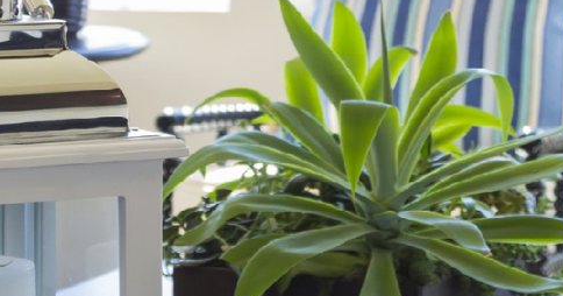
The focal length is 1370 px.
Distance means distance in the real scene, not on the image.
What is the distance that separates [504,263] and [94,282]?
0.41 metres

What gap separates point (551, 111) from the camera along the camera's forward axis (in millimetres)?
2779

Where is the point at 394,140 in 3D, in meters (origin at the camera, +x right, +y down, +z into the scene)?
(0.09, -0.01, 1.05)

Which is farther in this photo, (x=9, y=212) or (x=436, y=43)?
(x=436, y=43)

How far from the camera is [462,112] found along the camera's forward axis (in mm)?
1167

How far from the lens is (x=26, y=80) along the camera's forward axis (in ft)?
2.29

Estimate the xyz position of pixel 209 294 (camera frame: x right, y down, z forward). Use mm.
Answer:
(-59, 120, 1129)

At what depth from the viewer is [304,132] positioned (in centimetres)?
107

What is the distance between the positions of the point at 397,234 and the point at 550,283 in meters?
0.12

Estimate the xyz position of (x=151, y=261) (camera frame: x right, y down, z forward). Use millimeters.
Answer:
(-71, 62, 749)

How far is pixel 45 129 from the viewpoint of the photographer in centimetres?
71

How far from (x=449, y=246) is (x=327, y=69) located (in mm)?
168

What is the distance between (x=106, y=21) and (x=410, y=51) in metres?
2.64

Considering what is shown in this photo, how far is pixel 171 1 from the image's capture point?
3798 mm

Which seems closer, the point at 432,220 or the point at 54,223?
the point at 54,223

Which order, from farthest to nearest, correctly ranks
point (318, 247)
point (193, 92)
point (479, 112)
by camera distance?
point (193, 92) → point (479, 112) → point (318, 247)

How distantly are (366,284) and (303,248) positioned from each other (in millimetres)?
56

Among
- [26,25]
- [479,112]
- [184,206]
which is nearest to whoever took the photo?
[26,25]

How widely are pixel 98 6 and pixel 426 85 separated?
279 cm

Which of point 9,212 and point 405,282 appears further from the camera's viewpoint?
point 405,282

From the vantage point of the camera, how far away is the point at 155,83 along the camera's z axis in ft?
12.0

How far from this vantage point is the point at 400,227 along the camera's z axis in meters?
1.06

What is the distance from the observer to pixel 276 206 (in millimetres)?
1063
